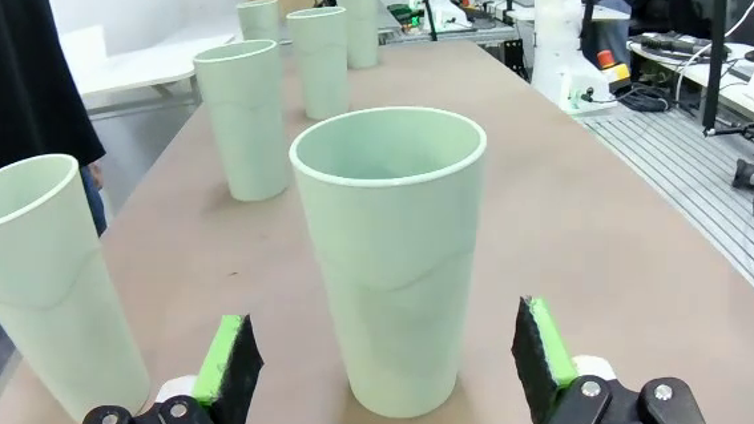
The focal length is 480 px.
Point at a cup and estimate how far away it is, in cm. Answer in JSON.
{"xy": [377, 259], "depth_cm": 19.4}
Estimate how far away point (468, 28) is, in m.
2.15
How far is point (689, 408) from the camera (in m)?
0.07
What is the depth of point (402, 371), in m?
0.23
